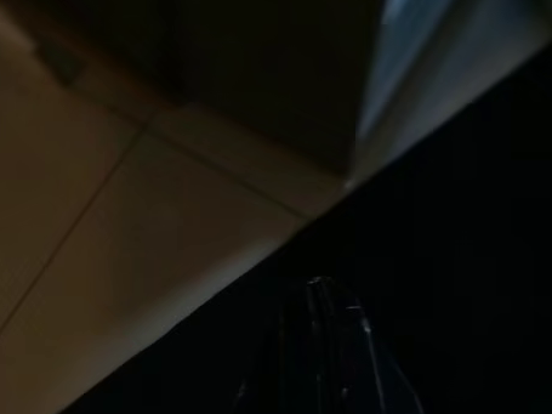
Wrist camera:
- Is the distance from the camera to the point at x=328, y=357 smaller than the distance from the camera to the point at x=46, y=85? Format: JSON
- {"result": true}
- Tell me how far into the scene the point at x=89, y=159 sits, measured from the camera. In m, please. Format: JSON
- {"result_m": 0.784}
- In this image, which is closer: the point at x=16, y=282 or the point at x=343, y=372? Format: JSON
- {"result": "point at x=343, y=372"}
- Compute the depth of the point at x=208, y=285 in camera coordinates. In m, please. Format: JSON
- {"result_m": 0.676}
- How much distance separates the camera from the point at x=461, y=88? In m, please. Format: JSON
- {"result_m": 0.739}
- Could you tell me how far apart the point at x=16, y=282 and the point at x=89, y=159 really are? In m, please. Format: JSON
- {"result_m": 0.216}
